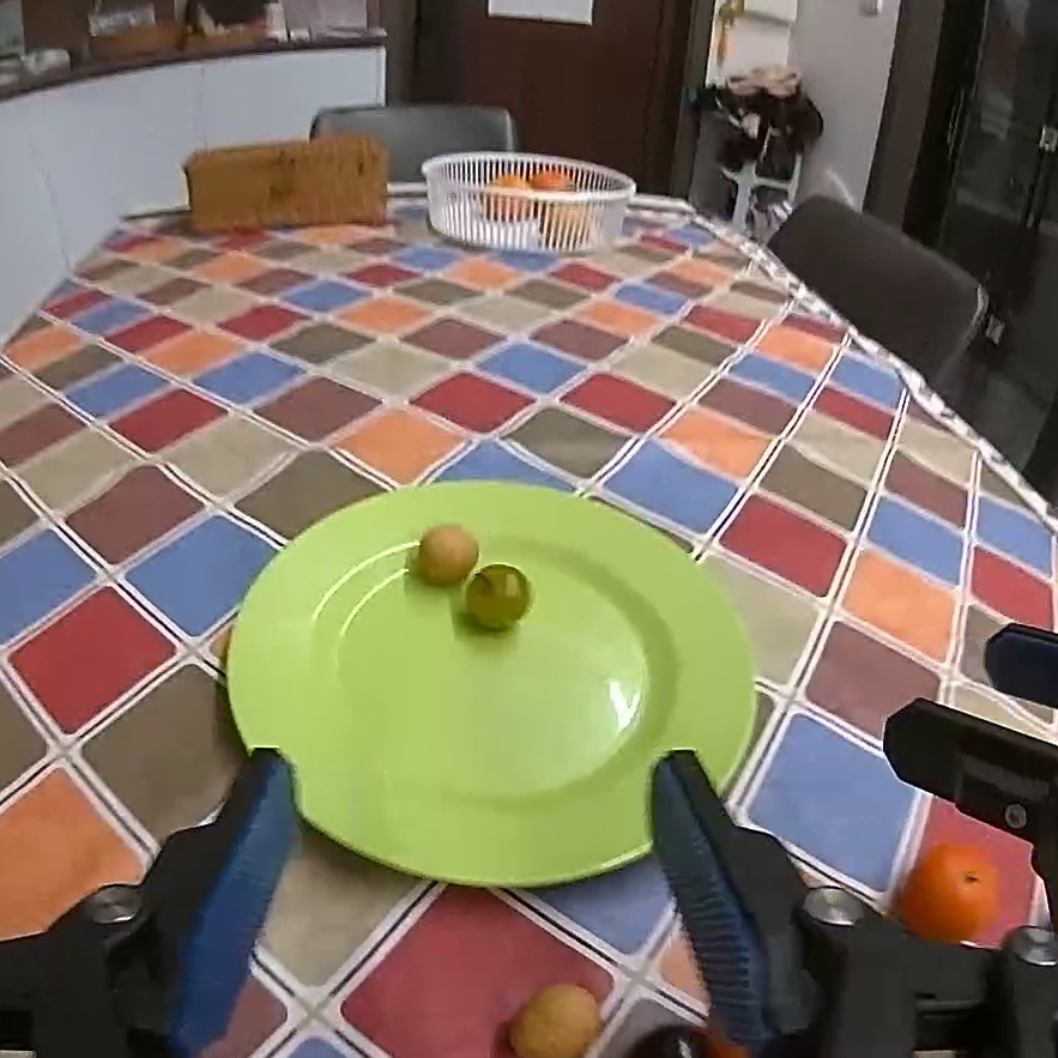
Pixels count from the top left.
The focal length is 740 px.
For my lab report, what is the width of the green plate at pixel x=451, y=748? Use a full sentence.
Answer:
Measured across, the green plate at pixel x=451, y=748 comes to 8.4 in.
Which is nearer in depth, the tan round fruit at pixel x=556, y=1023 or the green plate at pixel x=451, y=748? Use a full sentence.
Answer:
Of the tan round fruit at pixel x=556, y=1023 and the green plate at pixel x=451, y=748, the lower depth value goes to the tan round fruit.
